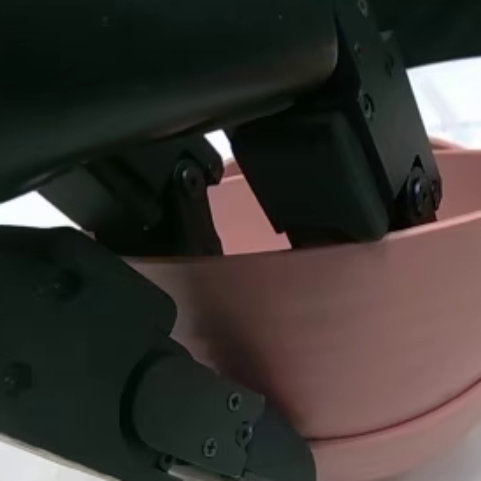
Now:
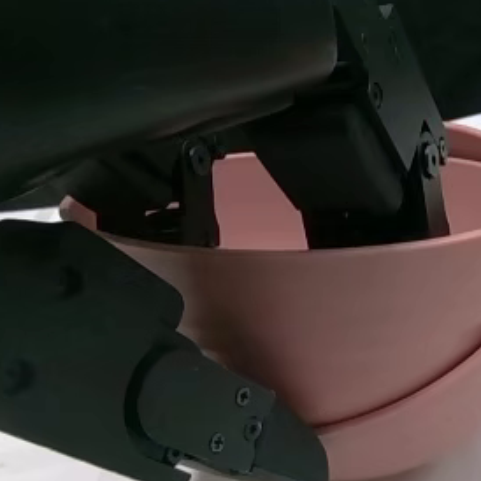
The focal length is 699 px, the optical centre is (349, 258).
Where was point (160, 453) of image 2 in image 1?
on the gripper
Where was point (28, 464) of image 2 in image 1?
out of view
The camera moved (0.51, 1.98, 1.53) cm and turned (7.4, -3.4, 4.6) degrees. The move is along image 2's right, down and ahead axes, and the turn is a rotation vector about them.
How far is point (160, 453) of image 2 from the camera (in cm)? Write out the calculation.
Match in image 1: it moves with the camera, so can't triangulate
Depth ≈ 10.3 cm
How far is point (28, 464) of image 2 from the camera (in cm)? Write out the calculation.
Match in image 1: out of view, so can't triangulate
Depth ≈ 23.3 cm
